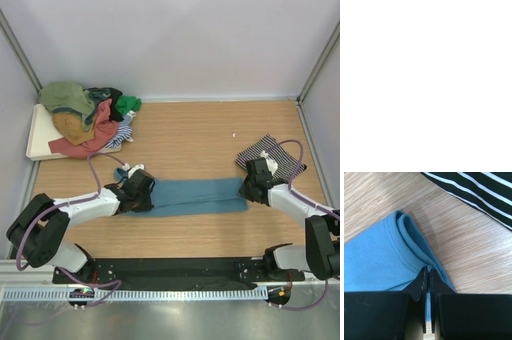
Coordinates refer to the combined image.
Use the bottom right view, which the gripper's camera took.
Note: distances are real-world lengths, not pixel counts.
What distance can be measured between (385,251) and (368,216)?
44 millimetres

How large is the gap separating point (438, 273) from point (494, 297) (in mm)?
115

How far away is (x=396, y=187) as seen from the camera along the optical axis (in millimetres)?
137

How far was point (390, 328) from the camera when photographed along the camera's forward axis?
29 mm

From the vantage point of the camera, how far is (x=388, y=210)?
0.483ft

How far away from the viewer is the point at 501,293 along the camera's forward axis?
0.15 meters

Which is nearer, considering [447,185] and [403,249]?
[447,185]

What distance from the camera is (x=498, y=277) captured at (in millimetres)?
144

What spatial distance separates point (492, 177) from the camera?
0.09 m

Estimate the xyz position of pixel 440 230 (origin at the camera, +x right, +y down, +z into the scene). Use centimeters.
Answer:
(1.3, -2.7, 14.1)

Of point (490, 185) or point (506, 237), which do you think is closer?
point (490, 185)

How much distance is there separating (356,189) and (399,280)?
0.11 meters

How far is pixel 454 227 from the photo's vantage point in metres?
0.14

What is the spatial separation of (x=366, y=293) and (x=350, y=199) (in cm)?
15.6

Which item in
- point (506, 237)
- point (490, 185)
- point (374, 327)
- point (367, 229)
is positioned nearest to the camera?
point (374, 327)

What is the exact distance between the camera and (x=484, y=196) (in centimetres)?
10.2

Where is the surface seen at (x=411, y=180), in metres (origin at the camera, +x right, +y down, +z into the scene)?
(-0.016, -0.073, 0.132)
